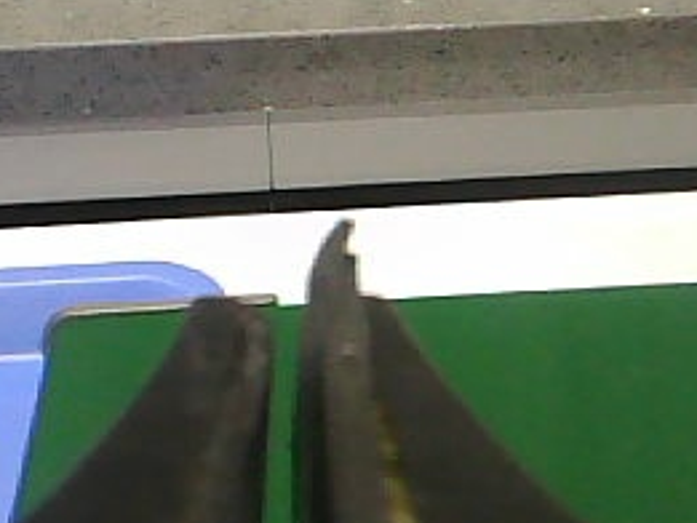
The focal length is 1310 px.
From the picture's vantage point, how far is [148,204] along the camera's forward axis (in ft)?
2.096

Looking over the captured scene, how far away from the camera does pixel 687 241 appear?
0.610 m

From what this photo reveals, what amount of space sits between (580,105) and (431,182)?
8.1cm

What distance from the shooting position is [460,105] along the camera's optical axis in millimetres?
619

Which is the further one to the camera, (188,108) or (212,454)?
(188,108)

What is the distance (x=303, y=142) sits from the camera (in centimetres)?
62.5

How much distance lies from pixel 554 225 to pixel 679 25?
10.9 centimetres

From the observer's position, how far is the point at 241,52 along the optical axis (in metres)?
0.592

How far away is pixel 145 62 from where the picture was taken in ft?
1.939

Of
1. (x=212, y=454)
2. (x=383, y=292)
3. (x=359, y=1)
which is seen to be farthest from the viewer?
(x=359, y=1)

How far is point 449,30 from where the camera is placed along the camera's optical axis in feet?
1.950

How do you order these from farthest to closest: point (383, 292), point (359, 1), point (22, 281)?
point (359, 1) → point (383, 292) → point (22, 281)

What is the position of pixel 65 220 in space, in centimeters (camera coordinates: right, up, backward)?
(-13.8, 2.0, -63.8)

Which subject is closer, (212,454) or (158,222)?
(212,454)

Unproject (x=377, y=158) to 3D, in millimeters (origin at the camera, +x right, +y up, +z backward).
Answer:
(14, 50, -634)

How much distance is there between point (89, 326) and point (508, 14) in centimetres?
26.7

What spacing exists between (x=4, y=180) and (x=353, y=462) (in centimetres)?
56.3

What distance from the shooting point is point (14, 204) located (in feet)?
2.075

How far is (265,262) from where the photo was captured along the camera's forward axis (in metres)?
0.603

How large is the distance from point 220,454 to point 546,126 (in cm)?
55.8

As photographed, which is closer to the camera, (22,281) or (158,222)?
(22,281)

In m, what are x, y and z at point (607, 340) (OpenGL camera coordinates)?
(0.083, -0.025, -0.433)

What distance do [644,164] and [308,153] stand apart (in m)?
0.165
